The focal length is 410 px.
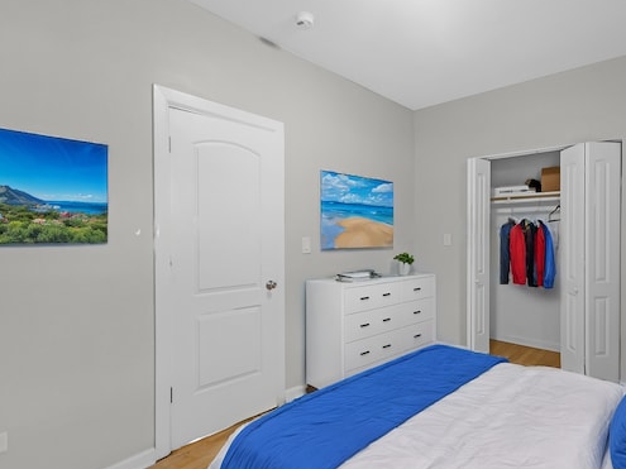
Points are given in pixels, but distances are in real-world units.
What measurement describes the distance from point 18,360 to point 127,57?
5.17 feet

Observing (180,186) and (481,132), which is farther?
(481,132)

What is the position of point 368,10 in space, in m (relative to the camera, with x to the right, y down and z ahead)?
(0.35, -1.39, 2.53)

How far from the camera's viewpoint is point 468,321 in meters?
3.88

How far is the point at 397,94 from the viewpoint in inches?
157

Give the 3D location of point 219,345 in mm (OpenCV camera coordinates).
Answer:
(-595, 709, 2641)

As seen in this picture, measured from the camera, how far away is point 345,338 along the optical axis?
2.97 metres

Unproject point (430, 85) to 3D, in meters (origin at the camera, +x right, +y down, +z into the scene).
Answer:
(1.09, -1.38, 3.75)

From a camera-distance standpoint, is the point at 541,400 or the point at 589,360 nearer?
the point at 541,400

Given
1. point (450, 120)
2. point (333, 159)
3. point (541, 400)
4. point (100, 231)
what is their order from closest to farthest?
1. point (541, 400)
2. point (100, 231)
3. point (333, 159)
4. point (450, 120)

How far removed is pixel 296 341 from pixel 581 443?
6.80ft

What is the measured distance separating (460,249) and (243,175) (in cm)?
240

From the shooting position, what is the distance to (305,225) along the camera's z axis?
323 cm

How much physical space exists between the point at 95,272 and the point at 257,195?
1.15 m

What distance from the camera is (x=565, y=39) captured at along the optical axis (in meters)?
2.89

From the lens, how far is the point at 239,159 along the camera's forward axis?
2744 mm

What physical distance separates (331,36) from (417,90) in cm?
134

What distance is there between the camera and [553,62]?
10.7 ft

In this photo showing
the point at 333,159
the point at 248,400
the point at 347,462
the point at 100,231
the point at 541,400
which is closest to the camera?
the point at 347,462

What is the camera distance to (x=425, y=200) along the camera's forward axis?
4333 millimetres

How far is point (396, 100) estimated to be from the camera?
163 inches

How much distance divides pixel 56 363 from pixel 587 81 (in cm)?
415

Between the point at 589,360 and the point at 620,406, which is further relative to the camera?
the point at 589,360
